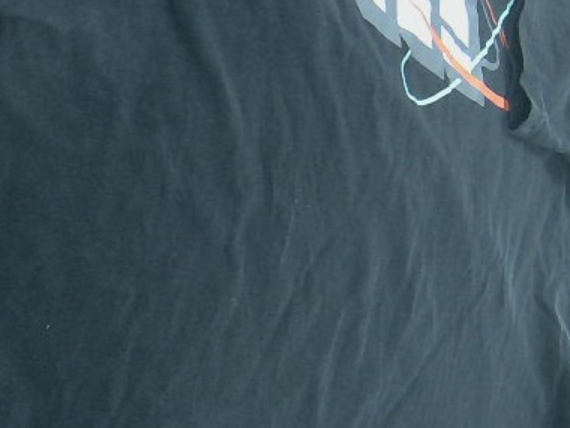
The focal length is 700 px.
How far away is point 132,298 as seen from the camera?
30.4 centimetres

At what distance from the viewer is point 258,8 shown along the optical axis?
1.174 feet

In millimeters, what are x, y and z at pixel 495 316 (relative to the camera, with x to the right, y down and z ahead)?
(156, 77, 538)

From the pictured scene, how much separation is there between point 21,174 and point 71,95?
0.132 ft

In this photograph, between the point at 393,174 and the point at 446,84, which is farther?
the point at 446,84

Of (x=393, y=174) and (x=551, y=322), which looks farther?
(x=551, y=322)

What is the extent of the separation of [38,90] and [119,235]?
0.227 ft

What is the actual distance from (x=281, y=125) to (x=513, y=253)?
26.9cm

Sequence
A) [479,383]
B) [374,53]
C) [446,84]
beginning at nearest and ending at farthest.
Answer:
[374,53] → [446,84] → [479,383]

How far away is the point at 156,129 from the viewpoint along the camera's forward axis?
1.029 feet

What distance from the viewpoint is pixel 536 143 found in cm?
57.4

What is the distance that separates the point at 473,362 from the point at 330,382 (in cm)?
15.9

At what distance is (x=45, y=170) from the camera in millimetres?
275

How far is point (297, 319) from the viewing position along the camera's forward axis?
38.2 cm

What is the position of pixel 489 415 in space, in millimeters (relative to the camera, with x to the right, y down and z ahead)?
(153, 151, 536)

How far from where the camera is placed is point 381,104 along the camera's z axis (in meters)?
0.43

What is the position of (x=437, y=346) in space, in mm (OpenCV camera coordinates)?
(102, 89, 482)

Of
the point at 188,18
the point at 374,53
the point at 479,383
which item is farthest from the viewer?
the point at 479,383

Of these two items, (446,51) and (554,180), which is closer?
(446,51)

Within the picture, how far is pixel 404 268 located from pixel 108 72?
0.777 feet

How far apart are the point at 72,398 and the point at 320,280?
16.1 cm

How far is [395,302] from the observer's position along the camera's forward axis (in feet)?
1.46

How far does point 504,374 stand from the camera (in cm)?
55.2
